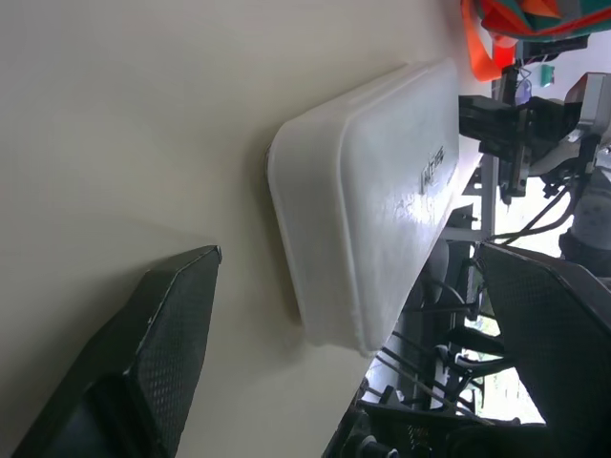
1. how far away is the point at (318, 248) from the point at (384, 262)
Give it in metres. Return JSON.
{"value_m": 0.022}
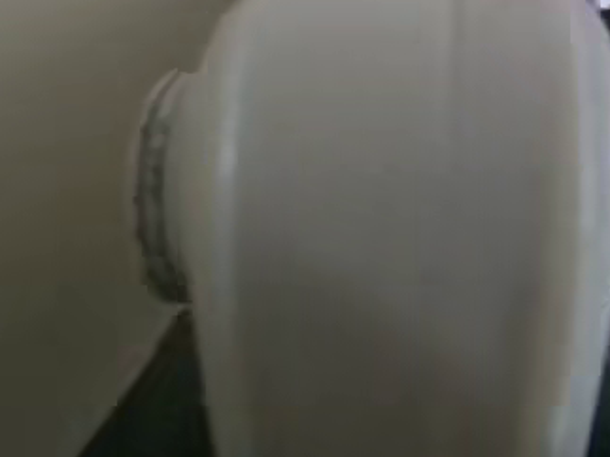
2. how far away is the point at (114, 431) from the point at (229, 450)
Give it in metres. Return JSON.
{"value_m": 0.011}
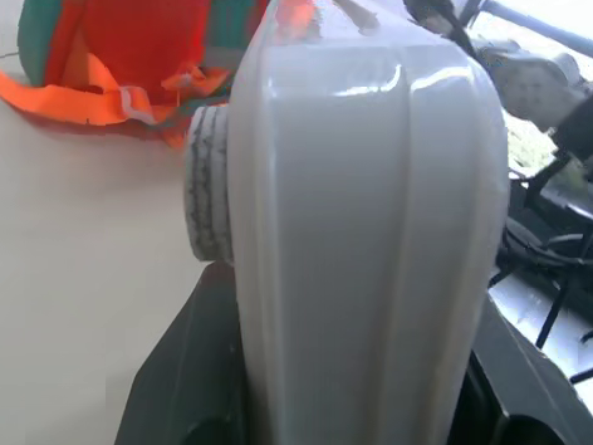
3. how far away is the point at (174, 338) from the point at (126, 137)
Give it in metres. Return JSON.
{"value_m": 0.320}
